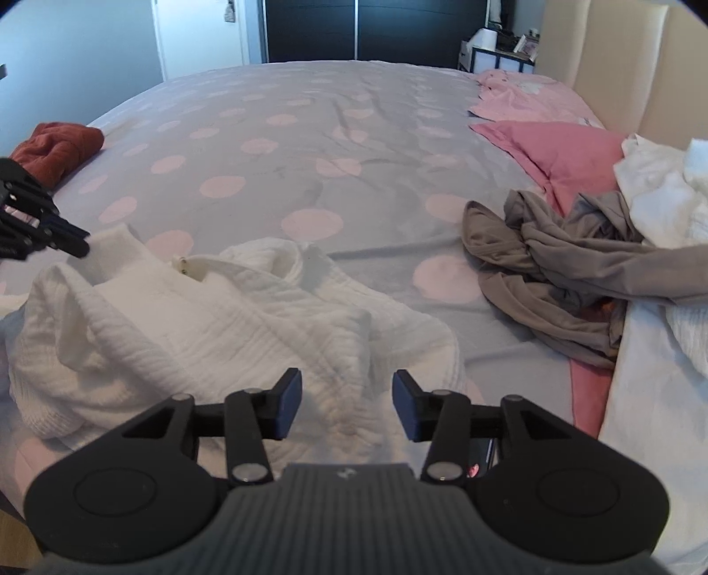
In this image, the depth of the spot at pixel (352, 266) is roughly 33.1 centimetres.
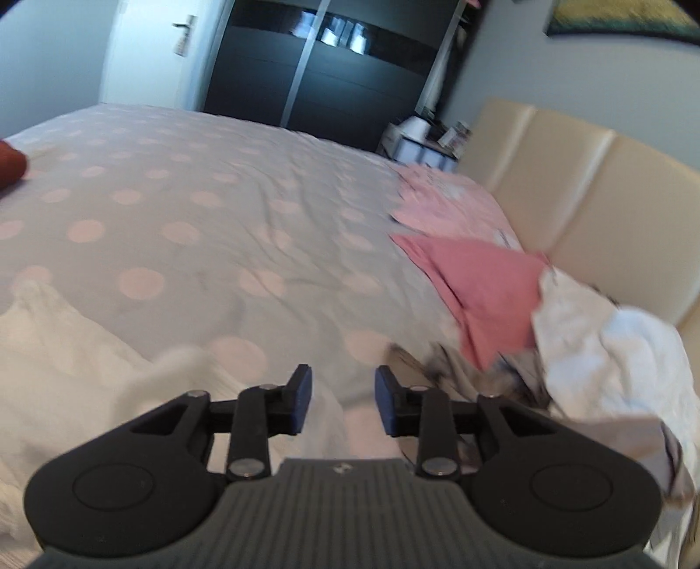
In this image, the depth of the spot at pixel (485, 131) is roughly 129.3 centimetres.
